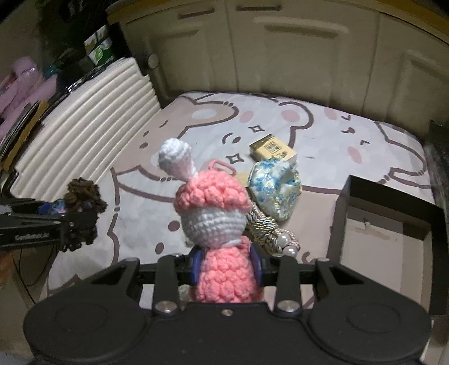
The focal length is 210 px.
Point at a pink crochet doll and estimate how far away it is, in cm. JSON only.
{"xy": [212, 204], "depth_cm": 11.8}
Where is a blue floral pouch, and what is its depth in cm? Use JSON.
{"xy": [273, 181], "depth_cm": 28.3}
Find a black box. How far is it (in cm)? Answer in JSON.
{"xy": [376, 217], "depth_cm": 28.7}
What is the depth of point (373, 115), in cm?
42.6
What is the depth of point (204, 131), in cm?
47.0
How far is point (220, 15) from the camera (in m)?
0.37
